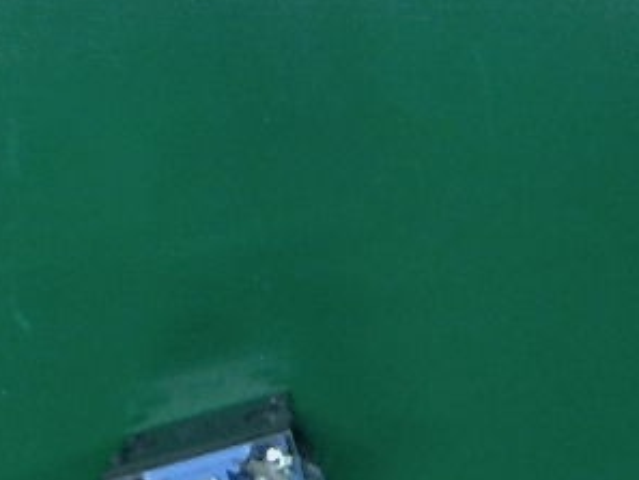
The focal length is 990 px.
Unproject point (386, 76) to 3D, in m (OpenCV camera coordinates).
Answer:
(0.012, -0.030, 0.178)

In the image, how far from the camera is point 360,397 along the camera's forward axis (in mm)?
185

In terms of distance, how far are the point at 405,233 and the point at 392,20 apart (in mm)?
39

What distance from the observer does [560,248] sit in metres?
0.182

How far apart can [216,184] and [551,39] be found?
6.6cm

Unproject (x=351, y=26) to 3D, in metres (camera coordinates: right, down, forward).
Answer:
(0.006, -0.038, 0.177)

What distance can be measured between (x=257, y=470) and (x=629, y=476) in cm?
7.0

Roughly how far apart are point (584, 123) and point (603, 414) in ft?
0.175

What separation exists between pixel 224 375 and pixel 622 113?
8.7 cm

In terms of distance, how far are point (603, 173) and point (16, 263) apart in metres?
0.108

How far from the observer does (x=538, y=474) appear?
0.613 ft

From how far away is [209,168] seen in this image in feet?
0.591

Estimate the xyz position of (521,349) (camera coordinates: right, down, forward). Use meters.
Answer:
(0.037, 0.020, 0.184)

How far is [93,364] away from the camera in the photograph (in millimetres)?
184

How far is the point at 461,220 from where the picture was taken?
181 millimetres

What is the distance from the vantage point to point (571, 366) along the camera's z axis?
184mm

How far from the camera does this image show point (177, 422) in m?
0.184

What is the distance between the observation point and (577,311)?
183 millimetres
